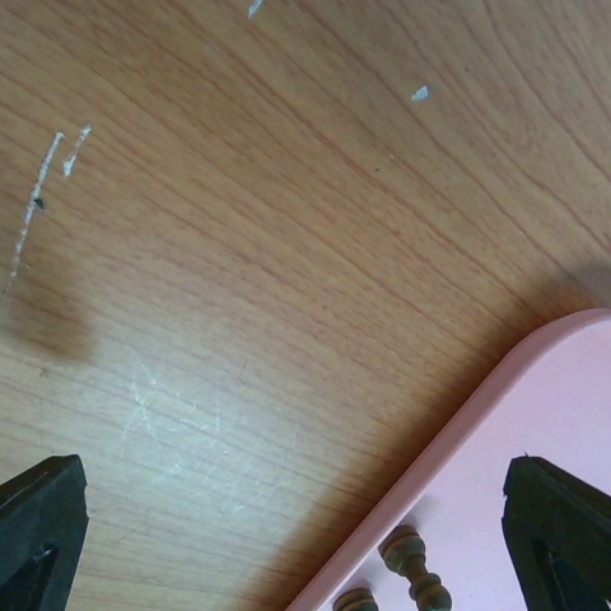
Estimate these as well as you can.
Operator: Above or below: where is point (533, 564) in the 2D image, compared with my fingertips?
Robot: Point (533, 564) appears below the fingertips in the 2D image.
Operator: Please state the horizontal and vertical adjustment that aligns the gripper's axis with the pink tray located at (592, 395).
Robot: Move 10.5 centimeters to the right and 3.0 centimeters down.
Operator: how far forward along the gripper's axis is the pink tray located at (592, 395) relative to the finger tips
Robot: 7.5 centimeters more.
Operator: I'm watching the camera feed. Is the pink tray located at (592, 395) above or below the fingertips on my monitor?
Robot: In the photo, the pink tray located at (592, 395) is above the fingertips.
